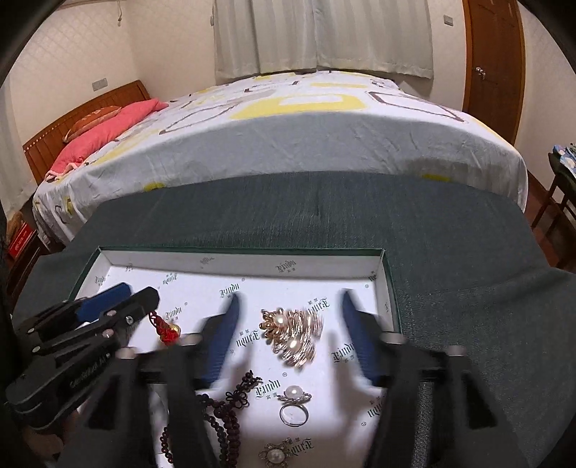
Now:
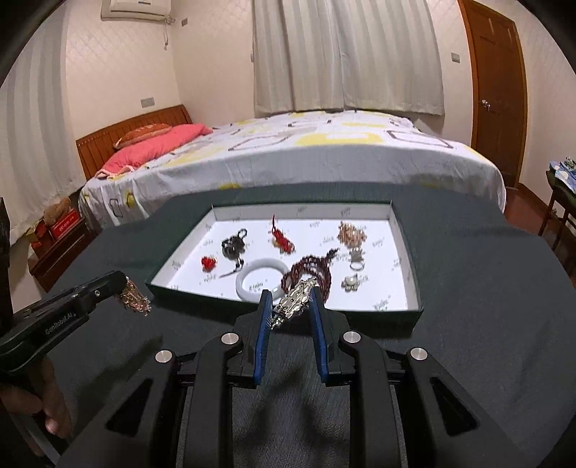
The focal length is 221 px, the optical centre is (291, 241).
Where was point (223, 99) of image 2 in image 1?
[181, 69]
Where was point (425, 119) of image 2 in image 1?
[411, 82]
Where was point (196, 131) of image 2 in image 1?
[148, 108]
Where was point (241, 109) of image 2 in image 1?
[201, 78]
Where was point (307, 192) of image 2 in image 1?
[241, 197]
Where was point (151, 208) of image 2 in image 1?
[88, 215]
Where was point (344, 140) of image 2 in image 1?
[305, 107]
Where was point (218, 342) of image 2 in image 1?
on the gripper
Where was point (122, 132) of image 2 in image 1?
[72, 122]
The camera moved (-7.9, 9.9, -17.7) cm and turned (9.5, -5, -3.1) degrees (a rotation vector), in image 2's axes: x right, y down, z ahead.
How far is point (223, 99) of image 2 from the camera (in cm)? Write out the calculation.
Match in image 1: (181, 69)
Lens distortion: too large to triangulate
Depth ≈ 176.3 cm
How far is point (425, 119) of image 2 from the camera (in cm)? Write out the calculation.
Match in image 1: (411, 82)
Lens distortion: too large to triangulate
Depth ≈ 144.0 cm
